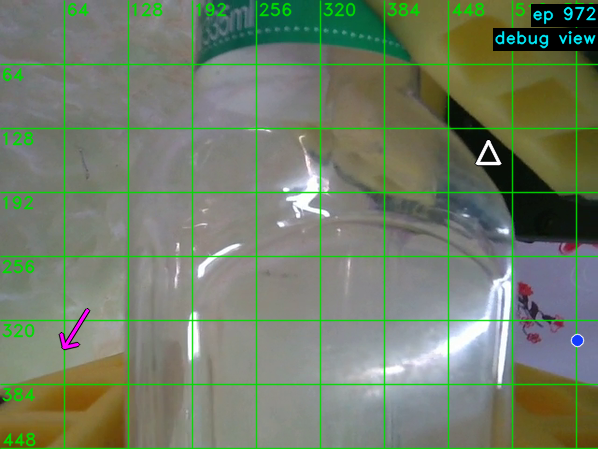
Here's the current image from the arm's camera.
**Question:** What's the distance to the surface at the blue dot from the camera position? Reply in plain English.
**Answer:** Around 56.7 centimeters.

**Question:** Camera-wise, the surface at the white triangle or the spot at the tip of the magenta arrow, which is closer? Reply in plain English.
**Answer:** The nearer one is the surface at the white triangle.

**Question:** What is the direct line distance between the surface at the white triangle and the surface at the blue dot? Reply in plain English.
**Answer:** Roughly 62.7 centimeters in a straight line.

